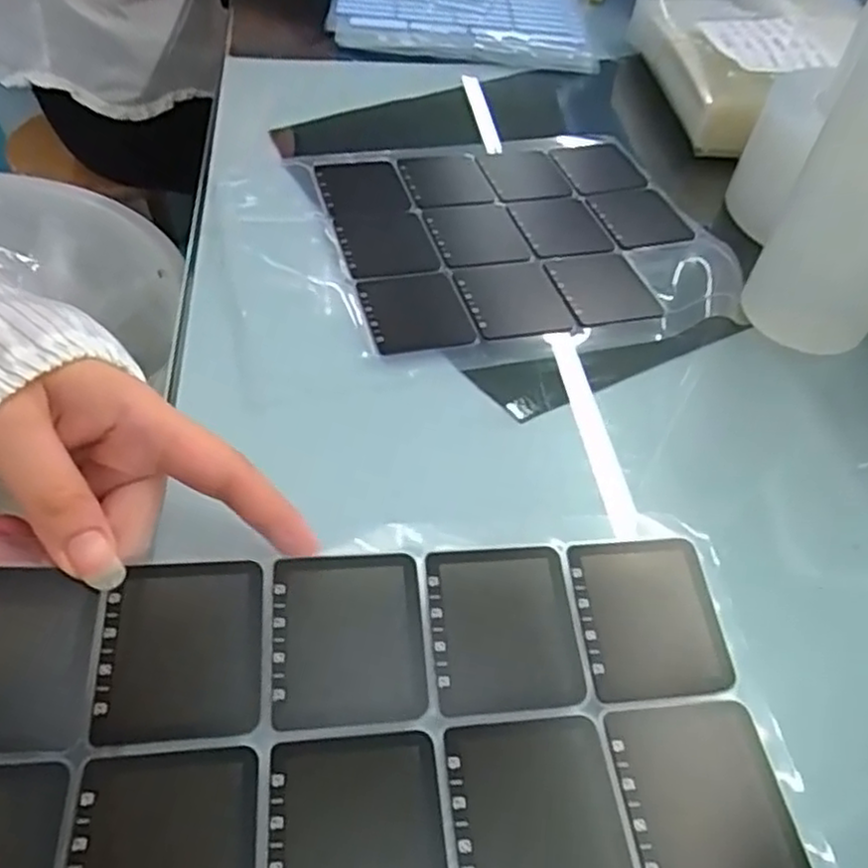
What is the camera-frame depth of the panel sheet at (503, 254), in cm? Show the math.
Edge pixels: (349, 273), (726, 244)
Physical size parallel to the image plane ≈ 21.9 cm
Apparent size = √((726 - 349)² + (273 - 244)²) = 378 px
Focal length ≈ 720 px
Depth = focal length × physical size / apparent size = 720 × 21.9 / 378 = 41.7 cm
